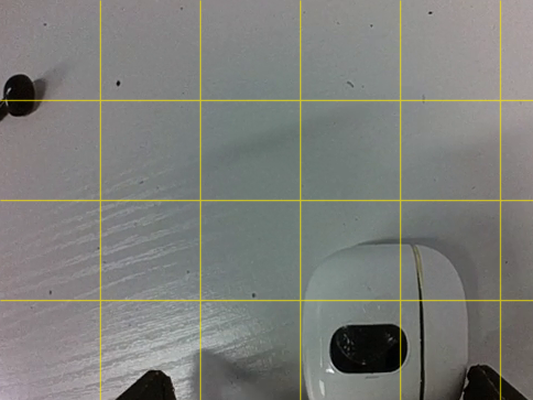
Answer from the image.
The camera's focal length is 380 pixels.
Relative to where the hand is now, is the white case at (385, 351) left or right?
right
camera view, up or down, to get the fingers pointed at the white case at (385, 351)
up
